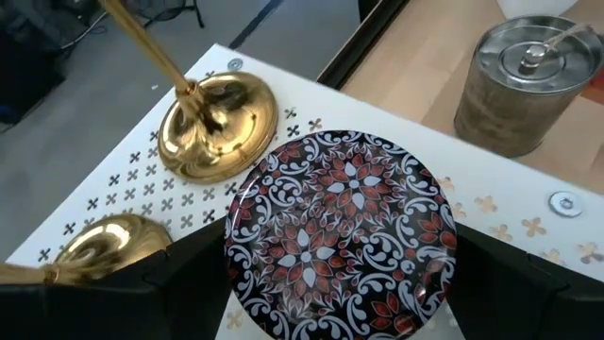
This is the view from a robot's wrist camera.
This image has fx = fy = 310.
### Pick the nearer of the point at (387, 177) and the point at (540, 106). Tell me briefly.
The point at (387, 177) is in front.

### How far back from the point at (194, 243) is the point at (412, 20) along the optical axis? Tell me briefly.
Around 30.6 centimetres deeper.

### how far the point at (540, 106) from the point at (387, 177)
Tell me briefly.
That's roughly 20.5 centimetres.

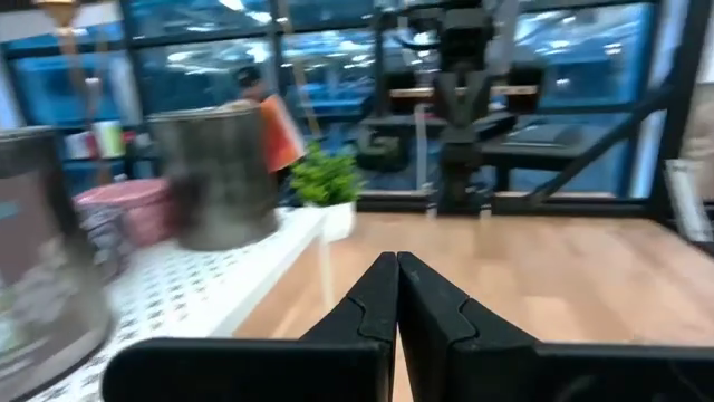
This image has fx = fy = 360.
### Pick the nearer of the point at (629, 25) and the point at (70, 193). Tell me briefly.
The point at (70, 193) is in front.

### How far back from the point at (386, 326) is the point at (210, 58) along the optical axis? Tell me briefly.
Around 339.0 centimetres deeper.

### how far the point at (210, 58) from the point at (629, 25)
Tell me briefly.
That's roughly 369.0 centimetres.

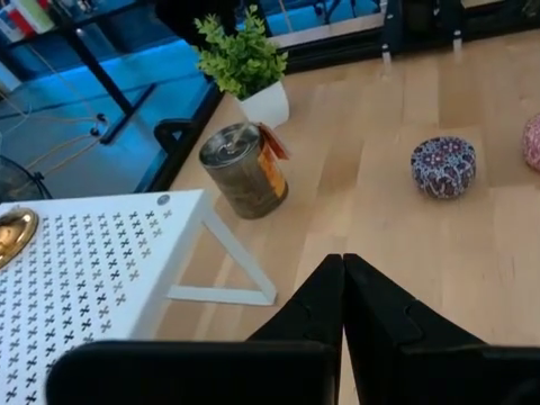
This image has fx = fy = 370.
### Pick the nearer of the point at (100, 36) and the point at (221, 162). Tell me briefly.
The point at (221, 162) is in front.

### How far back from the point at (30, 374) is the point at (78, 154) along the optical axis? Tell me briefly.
Around 278.9 centimetres deeper.

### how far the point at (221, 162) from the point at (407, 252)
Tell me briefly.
That's roughly 22.0 centimetres.

